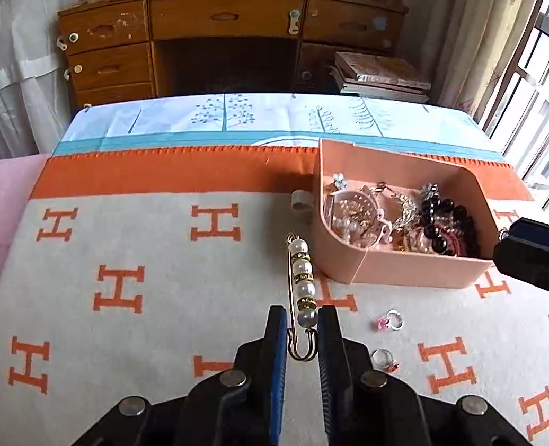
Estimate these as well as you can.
Operator: which is deeper the spot at pixel column 391, row 319 or pixel column 418, row 391
Answer in a sentence.
Robot: Between pixel column 418, row 391 and the spot at pixel column 391, row 319, the one that lies farther from the camera is the spot at pixel column 391, row 319.
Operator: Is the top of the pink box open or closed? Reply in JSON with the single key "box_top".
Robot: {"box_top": "open"}
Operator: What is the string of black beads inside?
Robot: The pink box
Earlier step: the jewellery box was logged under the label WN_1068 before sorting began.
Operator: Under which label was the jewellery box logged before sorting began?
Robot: The jewellery box was logged under the label WN_1068.
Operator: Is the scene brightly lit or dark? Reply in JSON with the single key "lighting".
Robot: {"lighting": "bright"}
